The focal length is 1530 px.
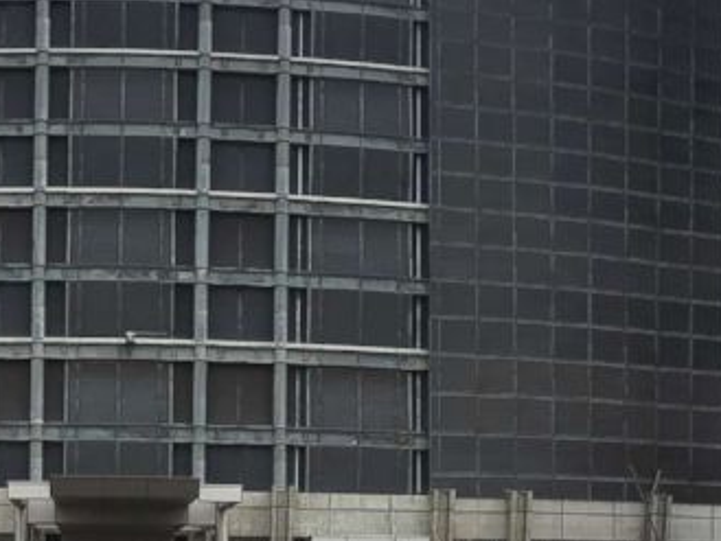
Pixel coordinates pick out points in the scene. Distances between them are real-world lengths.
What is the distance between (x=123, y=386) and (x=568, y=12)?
27664 mm

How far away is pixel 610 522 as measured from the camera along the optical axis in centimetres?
7252

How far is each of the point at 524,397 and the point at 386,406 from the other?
261 inches

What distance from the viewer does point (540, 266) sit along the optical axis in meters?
71.7

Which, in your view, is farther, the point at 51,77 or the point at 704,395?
the point at 704,395

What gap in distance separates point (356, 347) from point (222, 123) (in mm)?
11298

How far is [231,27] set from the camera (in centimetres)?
6706

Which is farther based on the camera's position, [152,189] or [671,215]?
[671,215]

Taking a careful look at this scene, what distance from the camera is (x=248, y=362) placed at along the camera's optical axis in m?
65.5

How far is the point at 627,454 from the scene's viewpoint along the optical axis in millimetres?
73360

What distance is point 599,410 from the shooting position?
72.7m

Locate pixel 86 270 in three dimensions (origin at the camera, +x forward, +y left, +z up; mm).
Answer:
(63735, 11461, 17)

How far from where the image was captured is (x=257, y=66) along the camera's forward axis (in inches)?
2627

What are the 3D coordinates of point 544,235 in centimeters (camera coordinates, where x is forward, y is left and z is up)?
(7202, -813, 158)

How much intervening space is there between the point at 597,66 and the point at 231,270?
21011mm

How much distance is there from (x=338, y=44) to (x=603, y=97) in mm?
13662

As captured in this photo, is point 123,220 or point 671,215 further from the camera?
point 671,215

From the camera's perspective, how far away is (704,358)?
3022 inches

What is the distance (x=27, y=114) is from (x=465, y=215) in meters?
20.0

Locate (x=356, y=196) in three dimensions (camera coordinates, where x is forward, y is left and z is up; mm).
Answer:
(68140, 257, 3266)

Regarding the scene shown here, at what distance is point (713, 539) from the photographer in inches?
2990
